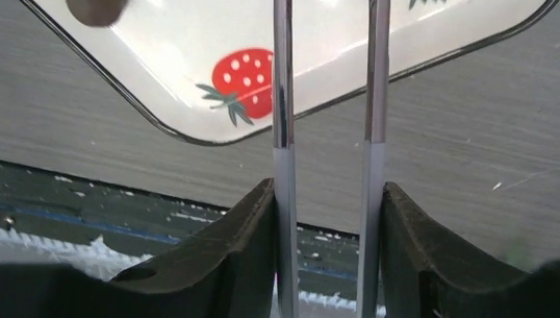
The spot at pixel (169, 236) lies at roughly 44.7 cm from the camera.
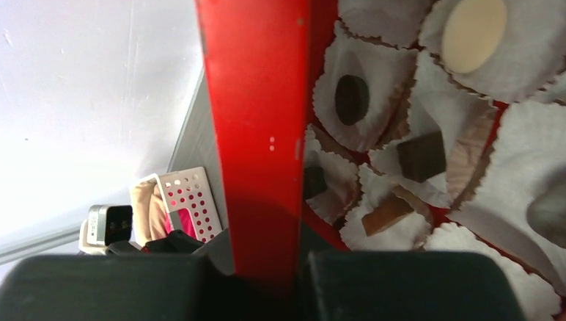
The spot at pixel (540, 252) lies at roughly 16.5 cm from the camera.
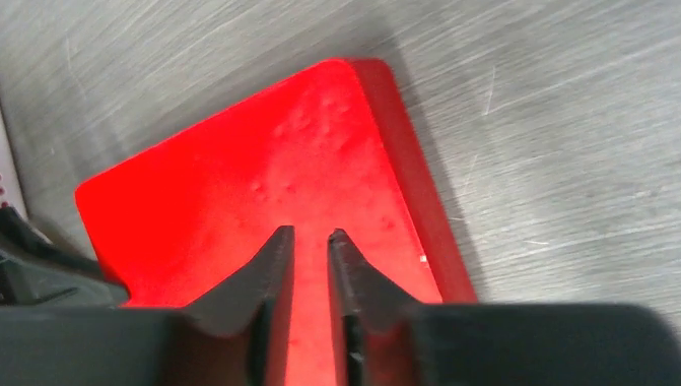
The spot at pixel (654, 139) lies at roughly 23.5 cm from the camera.
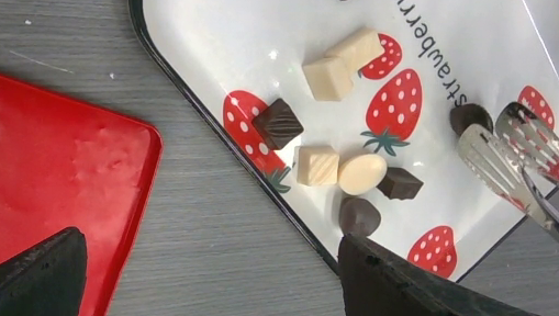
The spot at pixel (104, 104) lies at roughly 28.8 cm from the camera.
